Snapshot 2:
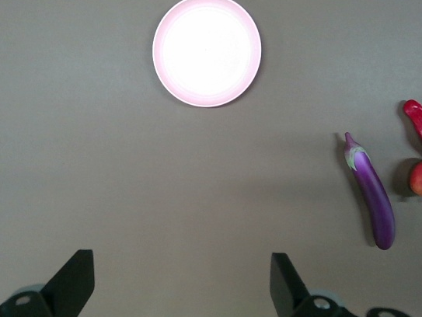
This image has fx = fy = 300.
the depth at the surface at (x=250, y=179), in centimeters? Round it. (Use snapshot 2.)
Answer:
61
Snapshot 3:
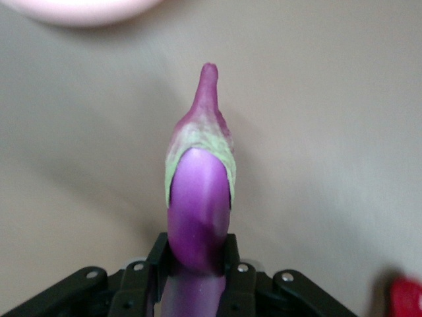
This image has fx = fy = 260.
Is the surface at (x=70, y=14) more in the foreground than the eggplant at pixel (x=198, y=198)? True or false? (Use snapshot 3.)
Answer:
false
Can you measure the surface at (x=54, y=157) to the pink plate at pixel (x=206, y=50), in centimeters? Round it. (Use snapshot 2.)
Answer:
38
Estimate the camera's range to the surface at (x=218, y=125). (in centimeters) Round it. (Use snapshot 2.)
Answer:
59
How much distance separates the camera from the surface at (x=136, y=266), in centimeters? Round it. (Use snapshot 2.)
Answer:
65
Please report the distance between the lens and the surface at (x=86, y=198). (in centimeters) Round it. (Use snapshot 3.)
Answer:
21
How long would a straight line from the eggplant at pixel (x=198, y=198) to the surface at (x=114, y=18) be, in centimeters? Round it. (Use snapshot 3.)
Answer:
14
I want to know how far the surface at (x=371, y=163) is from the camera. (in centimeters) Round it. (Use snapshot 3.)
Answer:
20
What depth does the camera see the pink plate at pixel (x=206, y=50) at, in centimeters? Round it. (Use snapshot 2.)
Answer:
56
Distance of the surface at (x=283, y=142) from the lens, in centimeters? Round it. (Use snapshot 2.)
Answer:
59
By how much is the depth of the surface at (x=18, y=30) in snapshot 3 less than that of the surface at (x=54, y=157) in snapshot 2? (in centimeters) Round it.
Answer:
43
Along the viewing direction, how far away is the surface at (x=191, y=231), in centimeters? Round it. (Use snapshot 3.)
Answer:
12
